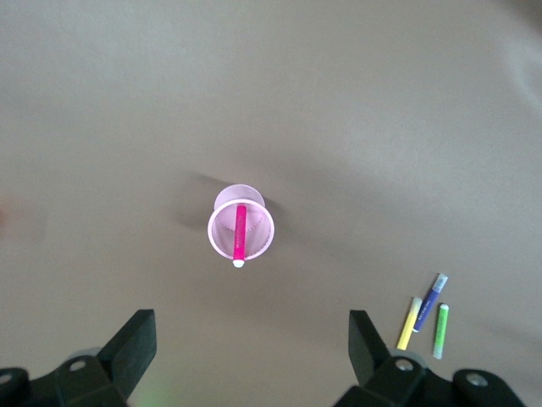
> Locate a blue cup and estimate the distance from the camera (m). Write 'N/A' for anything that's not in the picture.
N/A
